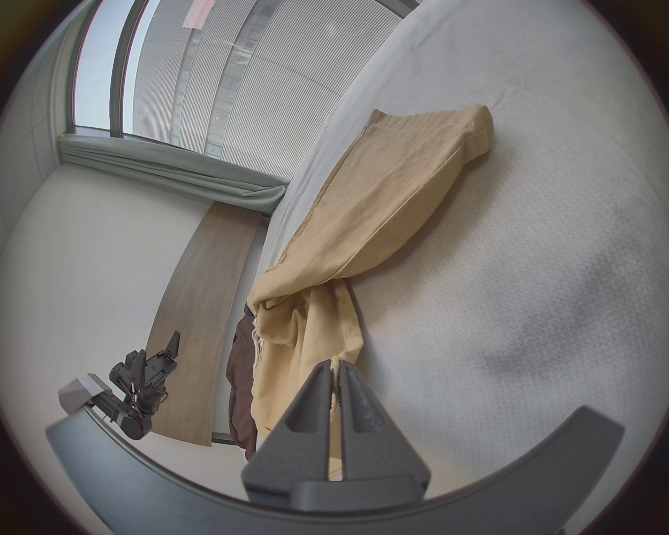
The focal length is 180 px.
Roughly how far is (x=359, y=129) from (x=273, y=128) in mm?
989

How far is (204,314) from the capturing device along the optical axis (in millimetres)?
803

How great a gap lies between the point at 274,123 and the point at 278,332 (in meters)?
1.22

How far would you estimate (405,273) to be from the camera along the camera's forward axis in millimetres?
109

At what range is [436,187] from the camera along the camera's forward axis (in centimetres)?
8.3

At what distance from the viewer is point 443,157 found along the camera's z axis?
0.246 ft

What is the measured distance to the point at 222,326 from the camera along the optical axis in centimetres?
82.0

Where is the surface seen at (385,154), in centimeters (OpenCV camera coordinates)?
(5.3, -11.5, 16.0)

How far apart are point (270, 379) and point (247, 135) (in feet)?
4.40

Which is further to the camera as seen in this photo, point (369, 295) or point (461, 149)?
point (369, 295)

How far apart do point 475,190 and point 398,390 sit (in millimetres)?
119

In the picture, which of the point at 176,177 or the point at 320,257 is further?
the point at 176,177

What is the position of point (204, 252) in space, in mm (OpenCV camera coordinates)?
(-788, -95, 963)

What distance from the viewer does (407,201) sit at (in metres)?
0.09

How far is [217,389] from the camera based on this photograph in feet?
2.16

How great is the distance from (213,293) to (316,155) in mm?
864

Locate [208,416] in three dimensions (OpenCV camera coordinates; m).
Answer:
(-0.563, 0.668, 0.564)

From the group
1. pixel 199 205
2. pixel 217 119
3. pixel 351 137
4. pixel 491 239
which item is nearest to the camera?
pixel 491 239

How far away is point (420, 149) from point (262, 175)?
1.23 m

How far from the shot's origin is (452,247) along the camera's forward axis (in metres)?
0.08

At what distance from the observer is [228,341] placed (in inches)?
31.72

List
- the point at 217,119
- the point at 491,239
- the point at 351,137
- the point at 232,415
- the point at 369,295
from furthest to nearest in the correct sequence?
the point at 217,119
the point at 232,415
the point at 351,137
the point at 369,295
the point at 491,239
